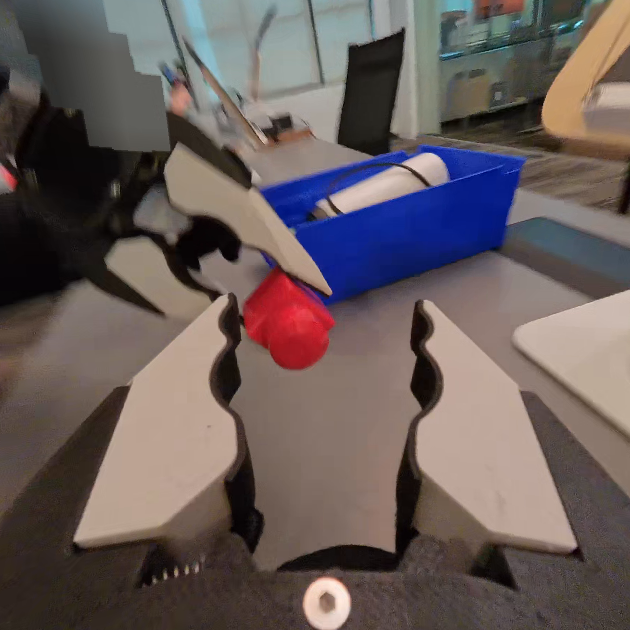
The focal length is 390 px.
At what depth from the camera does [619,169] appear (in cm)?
264.4

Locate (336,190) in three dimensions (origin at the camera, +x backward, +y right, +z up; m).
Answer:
(-0.596, 0.035, 0.185)

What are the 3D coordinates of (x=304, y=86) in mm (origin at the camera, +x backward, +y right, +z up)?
(-4825, -110, 2713)

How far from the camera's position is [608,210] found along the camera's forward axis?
2131 millimetres

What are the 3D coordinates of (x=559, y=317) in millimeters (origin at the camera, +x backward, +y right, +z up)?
(-338, 218, -3)

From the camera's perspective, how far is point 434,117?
486.1 centimetres

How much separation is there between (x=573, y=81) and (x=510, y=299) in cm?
18.2

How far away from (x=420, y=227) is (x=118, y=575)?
1.393 ft

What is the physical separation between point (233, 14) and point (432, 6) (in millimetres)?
2170

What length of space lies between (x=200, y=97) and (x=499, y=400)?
5201mm

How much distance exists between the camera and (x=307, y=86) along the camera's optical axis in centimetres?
483.5

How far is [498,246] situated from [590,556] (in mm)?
488

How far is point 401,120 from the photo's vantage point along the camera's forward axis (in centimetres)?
501.3

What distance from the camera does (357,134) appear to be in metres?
1.66

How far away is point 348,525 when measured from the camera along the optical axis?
0.22 metres

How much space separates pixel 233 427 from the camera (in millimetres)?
79

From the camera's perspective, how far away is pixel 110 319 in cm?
51.4
